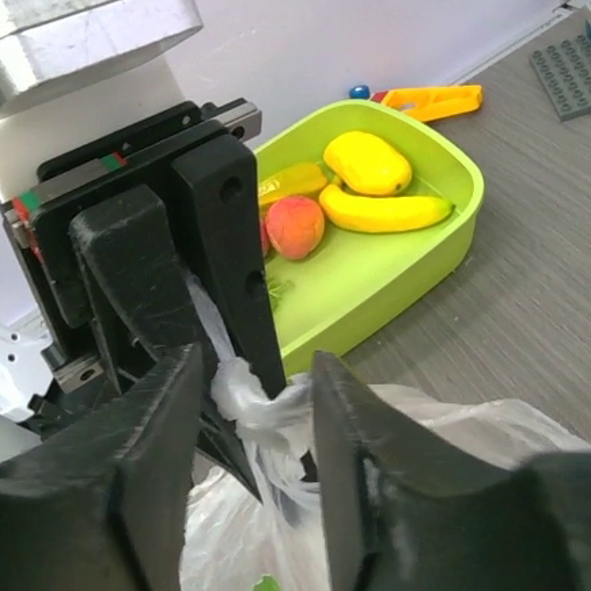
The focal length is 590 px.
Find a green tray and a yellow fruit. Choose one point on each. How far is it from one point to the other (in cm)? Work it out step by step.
Green tray: at (349, 277), depth ≈ 61.2 cm
Yellow fruit: at (372, 169), depth ≈ 63.5 cm
Gap in the image plane ≈ 12.1 cm
Depth gap = 63.5 − 61.2 = 2.3 cm
Straight-line distance = √(gap in the image plane² + depth gap²) = √(12.1² + 2.3²) = 12.3 cm
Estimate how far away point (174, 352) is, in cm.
14.1
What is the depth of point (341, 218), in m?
0.642
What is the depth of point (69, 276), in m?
0.160
